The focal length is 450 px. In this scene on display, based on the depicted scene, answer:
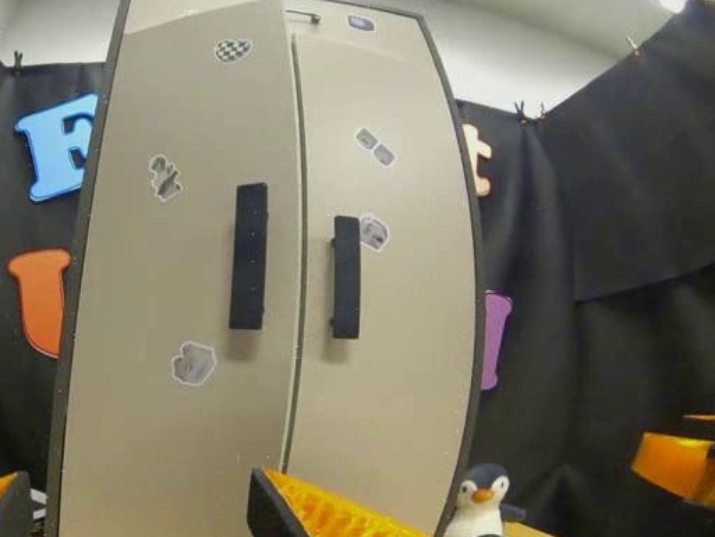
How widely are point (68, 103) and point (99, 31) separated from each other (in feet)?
4.141

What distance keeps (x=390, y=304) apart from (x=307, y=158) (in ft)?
0.627

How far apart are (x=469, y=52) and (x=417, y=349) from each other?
2.181 m

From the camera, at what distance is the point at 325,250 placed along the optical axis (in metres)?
0.444

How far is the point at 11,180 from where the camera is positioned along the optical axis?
878mm

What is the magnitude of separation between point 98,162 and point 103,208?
74 mm

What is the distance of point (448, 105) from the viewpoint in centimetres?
60.7

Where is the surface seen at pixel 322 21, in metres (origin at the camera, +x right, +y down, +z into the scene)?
(-0.008, -0.455, 0.648)

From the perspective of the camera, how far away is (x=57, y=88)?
3.375 feet

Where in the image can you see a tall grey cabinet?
(259,289)

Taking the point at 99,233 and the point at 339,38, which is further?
the point at 339,38

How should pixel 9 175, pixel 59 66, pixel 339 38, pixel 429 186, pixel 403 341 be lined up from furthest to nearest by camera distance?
pixel 59 66, pixel 9 175, pixel 339 38, pixel 429 186, pixel 403 341

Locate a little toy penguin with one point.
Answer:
[481, 502]

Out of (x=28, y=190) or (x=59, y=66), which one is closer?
(x=28, y=190)

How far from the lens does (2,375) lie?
72.6 centimetres

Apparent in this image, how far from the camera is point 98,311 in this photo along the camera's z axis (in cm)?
39.0

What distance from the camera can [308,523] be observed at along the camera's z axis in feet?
0.378

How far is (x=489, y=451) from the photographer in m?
1.001

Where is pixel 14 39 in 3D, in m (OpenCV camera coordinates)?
(-1.672, -1.523, 1.615)
